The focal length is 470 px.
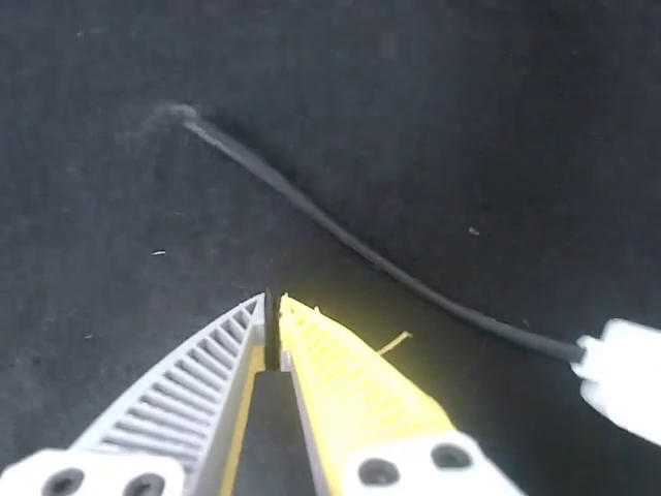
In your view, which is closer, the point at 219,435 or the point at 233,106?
the point at 219,435

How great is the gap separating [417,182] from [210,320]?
0.075 meters

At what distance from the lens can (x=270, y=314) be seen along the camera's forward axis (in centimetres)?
12.6

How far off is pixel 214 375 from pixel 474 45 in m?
0.116

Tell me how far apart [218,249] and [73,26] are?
75 millimetres

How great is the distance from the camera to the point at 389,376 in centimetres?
9.4

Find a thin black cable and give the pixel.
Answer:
(341, 238)

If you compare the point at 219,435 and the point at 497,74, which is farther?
the point at 497,74

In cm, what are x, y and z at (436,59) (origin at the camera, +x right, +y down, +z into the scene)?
(3.4, -5.3, 13.8)

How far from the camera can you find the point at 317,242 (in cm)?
14.1

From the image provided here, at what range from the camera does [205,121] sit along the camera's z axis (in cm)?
13.7

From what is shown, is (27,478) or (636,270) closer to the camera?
(27,478)

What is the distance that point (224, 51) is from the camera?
0.445 feet

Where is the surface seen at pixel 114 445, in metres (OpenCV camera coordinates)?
(-0.033, 0.033, 0.077)

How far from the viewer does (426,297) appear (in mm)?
144

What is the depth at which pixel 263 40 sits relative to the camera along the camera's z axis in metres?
0.136

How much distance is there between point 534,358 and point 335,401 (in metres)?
0.087

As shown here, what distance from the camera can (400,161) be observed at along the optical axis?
140 mm
